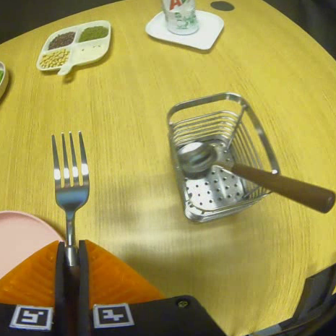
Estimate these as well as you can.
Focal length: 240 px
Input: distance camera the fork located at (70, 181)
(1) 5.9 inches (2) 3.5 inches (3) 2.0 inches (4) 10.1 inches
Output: 1
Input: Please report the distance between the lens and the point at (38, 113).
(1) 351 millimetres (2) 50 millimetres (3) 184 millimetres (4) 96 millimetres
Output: 1
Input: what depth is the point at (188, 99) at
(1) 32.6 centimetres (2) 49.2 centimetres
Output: 1
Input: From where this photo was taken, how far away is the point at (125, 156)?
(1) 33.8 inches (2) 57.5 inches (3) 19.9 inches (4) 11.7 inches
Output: 4
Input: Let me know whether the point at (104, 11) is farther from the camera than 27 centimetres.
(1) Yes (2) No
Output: 1
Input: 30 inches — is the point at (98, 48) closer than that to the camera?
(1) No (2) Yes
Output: 2
